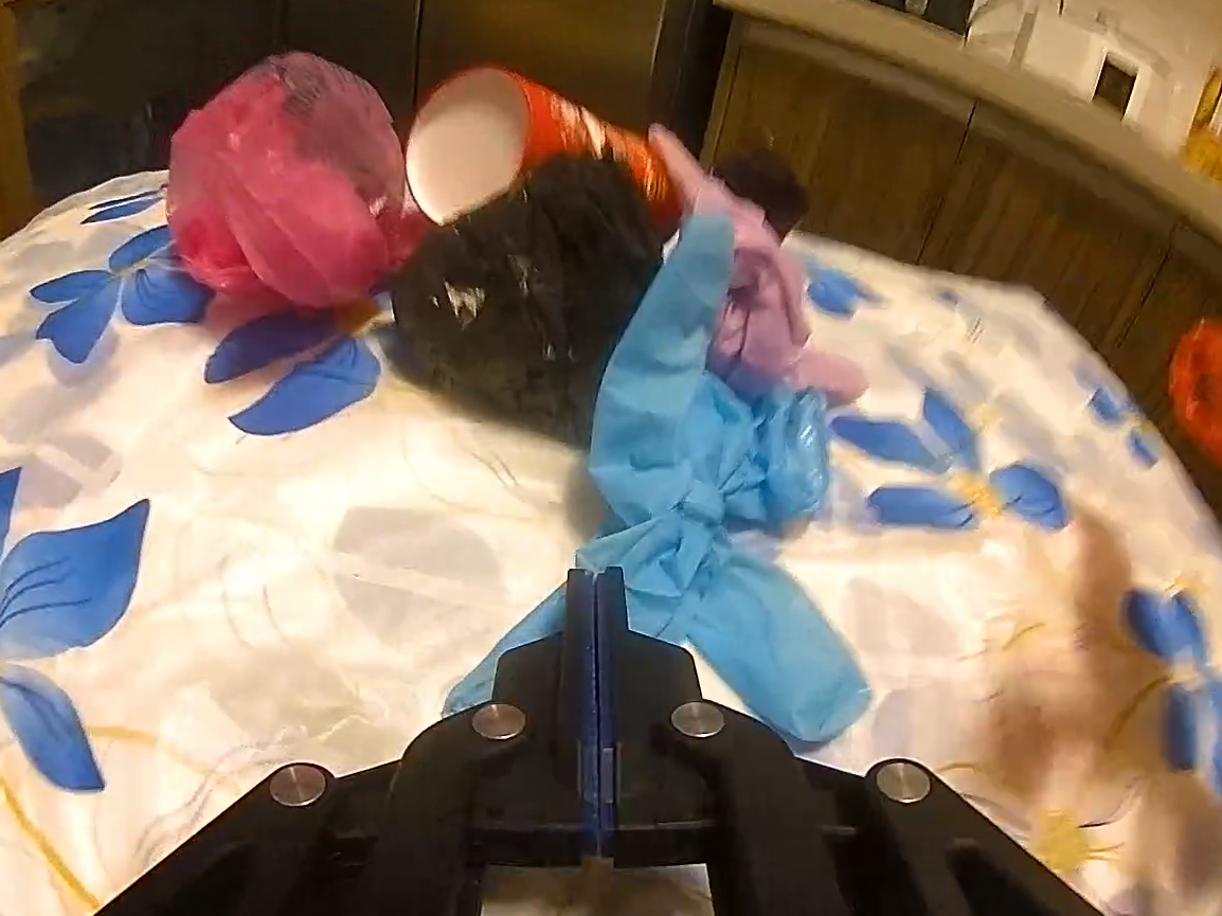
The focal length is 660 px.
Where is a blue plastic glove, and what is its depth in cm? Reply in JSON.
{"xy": [690, 460], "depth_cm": 14.6}
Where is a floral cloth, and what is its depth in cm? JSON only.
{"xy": [102, 541], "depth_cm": 12.2}
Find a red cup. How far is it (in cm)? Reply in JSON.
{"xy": [484, 125], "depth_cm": 18.3}
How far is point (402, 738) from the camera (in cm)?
11.1
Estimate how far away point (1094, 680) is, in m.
0.140
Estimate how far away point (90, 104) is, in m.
0.699
